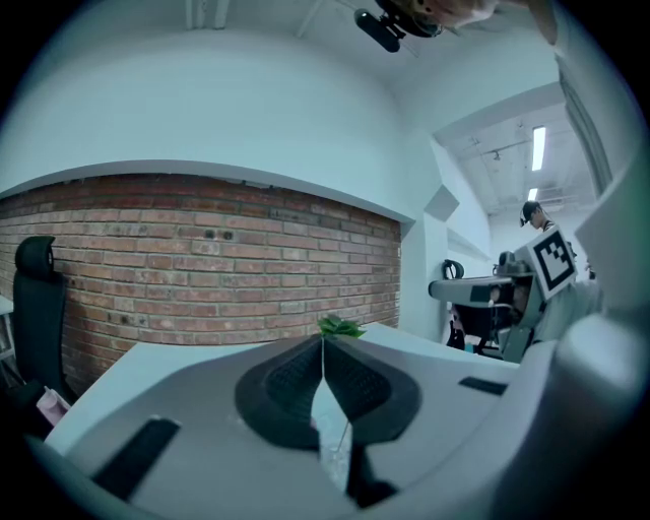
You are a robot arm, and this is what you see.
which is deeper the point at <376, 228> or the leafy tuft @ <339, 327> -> point at <376, 228>
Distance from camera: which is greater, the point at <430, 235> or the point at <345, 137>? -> point at <430, 235>
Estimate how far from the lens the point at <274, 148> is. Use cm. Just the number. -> 49.7
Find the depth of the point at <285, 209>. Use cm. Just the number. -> 65.3
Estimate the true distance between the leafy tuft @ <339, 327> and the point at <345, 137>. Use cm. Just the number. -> 87.9
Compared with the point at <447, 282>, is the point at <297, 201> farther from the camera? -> yes
